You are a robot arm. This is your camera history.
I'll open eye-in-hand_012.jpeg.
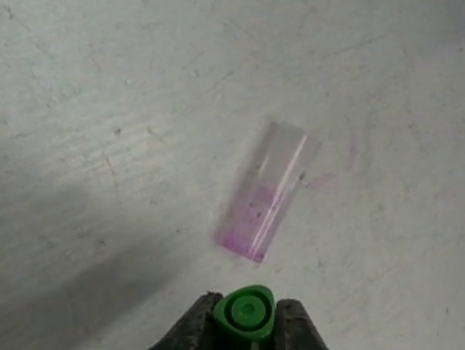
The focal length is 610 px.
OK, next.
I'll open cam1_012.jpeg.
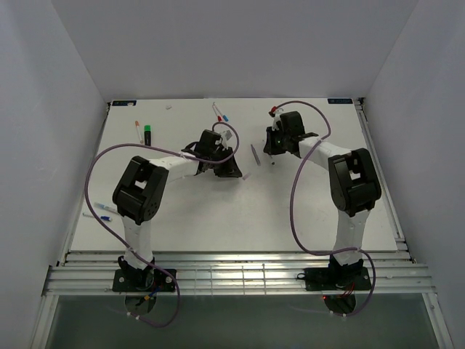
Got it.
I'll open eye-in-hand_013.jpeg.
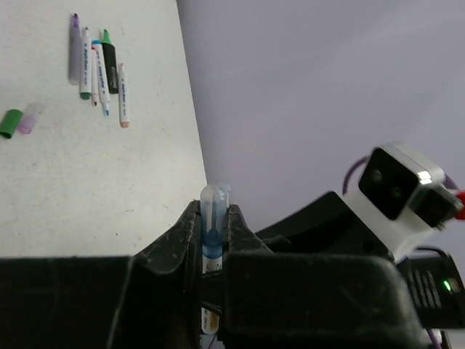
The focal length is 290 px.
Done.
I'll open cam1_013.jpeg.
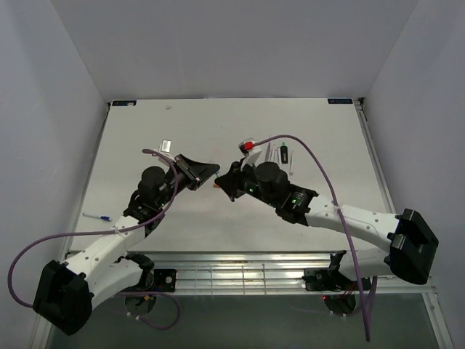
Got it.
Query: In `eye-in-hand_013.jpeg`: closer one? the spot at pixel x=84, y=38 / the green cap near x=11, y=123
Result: green cap near x=11, y=123
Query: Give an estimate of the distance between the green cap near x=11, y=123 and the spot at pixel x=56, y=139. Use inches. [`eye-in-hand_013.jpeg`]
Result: 2.4
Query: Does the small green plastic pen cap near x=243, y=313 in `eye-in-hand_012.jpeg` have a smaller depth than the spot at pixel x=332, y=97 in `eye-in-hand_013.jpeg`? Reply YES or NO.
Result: YES
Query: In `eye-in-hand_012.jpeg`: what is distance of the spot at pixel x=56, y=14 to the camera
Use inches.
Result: 5.3
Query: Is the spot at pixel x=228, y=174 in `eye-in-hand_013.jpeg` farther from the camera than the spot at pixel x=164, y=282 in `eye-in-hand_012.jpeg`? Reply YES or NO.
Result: YES
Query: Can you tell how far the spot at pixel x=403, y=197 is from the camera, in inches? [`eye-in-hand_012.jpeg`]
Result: 8.5
